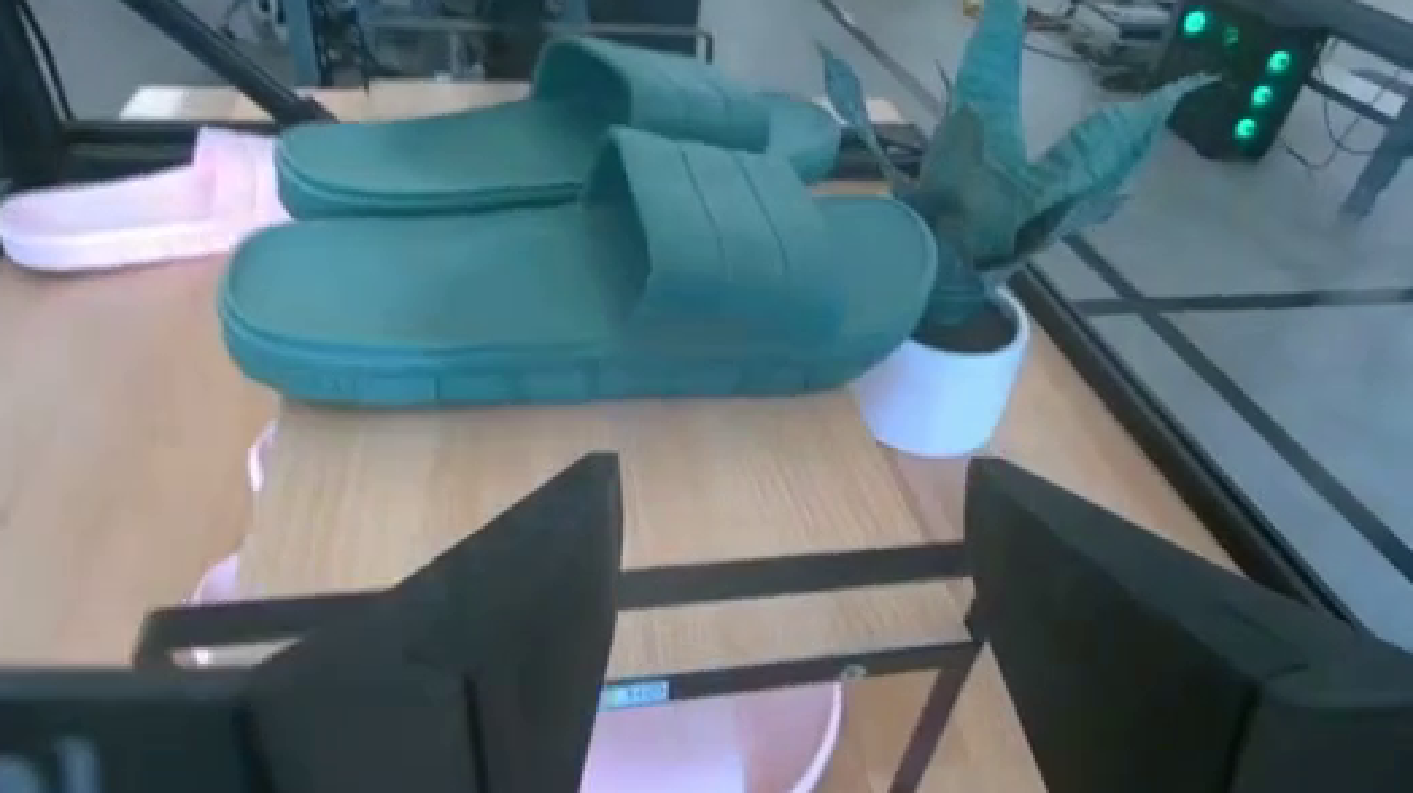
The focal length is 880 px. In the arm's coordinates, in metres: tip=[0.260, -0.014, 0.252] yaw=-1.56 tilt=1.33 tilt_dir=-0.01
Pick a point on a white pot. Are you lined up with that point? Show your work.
White pot: at (947, 373)
Spot straight below the gripper: below the picture
Offset right in the picture ≈ 0.139 m
Offset up in the picture ≈ 0.313 m
Picture right, in the arm's axes = (cos(yaw), sin(yaw)) = (cos(-1.56), sin(-1.56)) = (0.011, -1.000)
Picture up, in the arm's axes = (-sin(yaw), cos(yaw)) = (1.000, 0.011)
Move = offset right × picture right + offset up × picture up = 0.139 × (0.011, -1.000) + 0.313 × (1.000, 0.011) = (0.315, -0.136) m
Goal = tip + move = (0.260, -0.014) + (0.315, -0.136) = (0.575, -0.150) m
Length of the move = √(0.315² + (-0.136)²) = 0.343 m
Lined up (within 0.02 m)? 0.343 ≥ 0.02, so no
